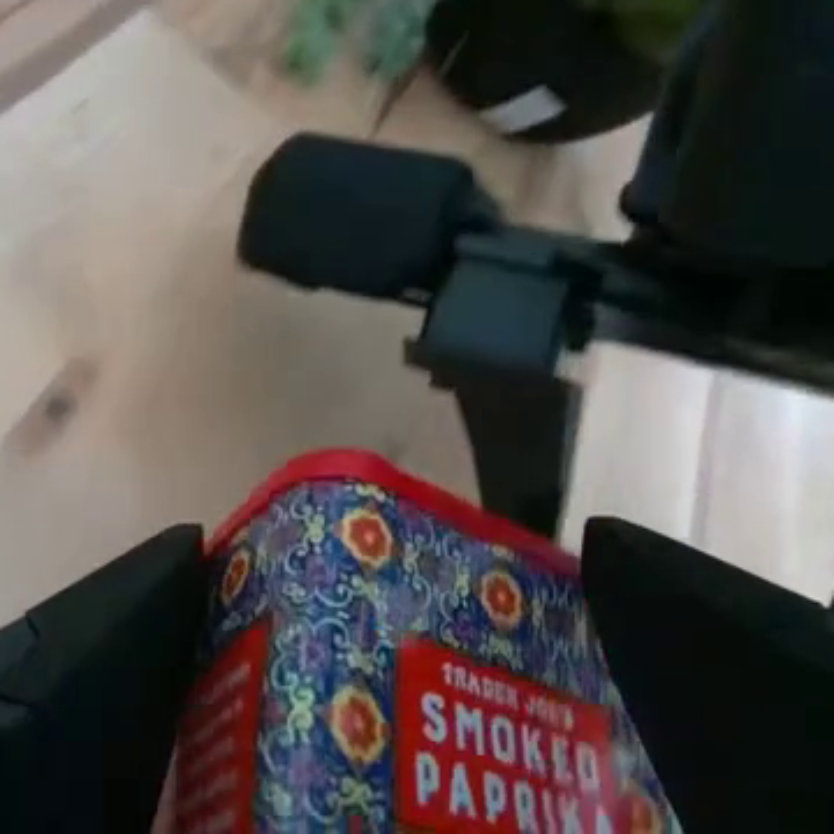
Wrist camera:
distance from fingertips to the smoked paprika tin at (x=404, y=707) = 25 millimetres
